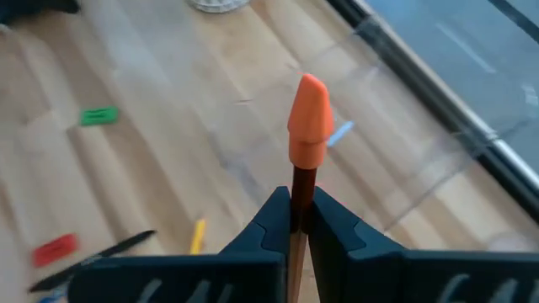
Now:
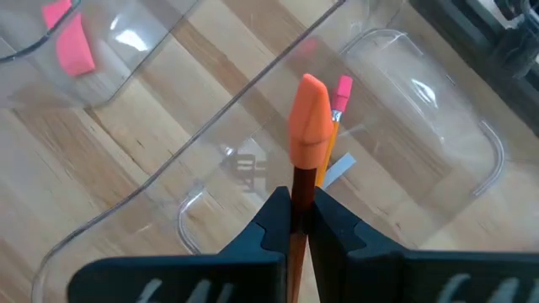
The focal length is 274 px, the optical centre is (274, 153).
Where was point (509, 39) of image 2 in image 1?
out of view
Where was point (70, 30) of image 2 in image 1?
hidden
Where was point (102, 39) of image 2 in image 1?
hidden
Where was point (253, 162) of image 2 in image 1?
out of view
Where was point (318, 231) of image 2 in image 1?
on the gripper
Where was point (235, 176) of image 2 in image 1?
out of view
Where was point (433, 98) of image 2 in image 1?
out of view
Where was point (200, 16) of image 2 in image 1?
[390, 202]
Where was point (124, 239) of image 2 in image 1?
out of view
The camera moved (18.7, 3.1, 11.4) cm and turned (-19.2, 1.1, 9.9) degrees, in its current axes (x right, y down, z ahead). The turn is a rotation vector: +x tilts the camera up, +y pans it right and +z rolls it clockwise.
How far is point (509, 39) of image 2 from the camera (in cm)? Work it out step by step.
Match in image 1: out of view, so can't triangulate
Depth ~ 17.7 cm
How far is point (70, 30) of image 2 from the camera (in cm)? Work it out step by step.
Match in image 1: hidden, so can't triangulate
Depth ~ 20.4 cm
